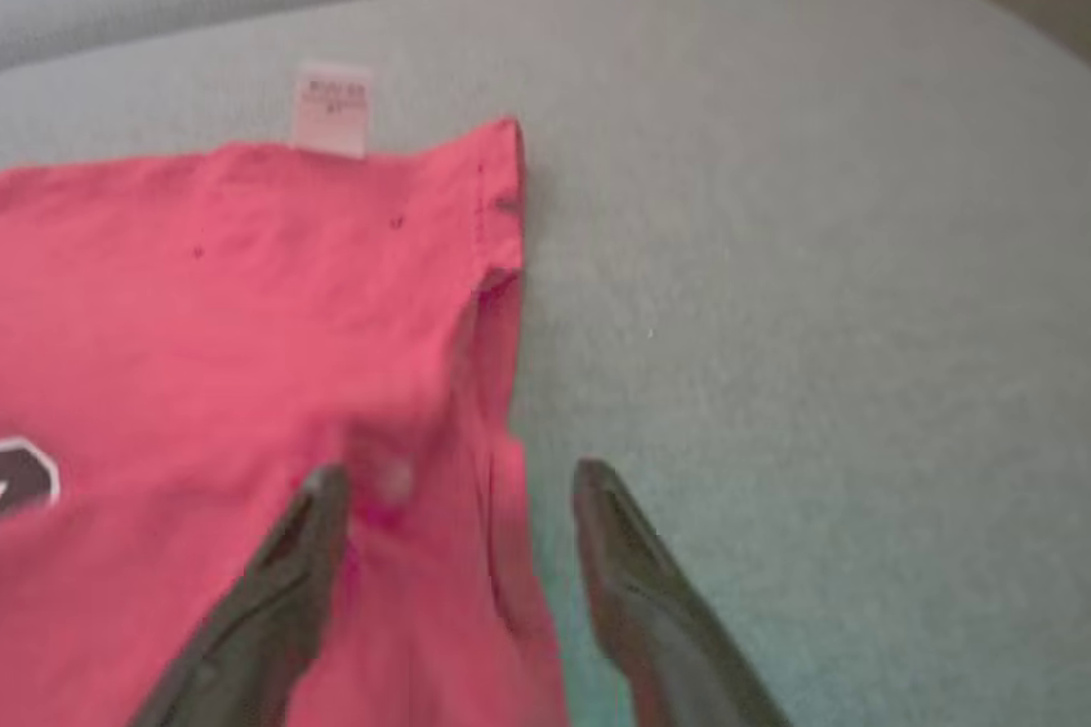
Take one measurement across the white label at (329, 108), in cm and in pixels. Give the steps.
Actual span ≈ 2.6 cm
Opposite edges: (293, 105), (370, 112)
Span in pixels = √((370 − 293)² + (112 − 105)²) = 77 px
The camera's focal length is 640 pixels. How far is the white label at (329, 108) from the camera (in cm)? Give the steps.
Depth = focal length × actual span ÷ span in pixels = 640 × 2.6 ÷ 77 = 21.6 cm
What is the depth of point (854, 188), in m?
0.220
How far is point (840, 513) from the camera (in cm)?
15.8
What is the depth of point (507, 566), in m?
0.149
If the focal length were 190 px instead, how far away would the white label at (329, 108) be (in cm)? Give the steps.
Depth = focal length × actual span ÷ span in pixels = 190 × 2.6 ÷ 77 = 6.4 cm
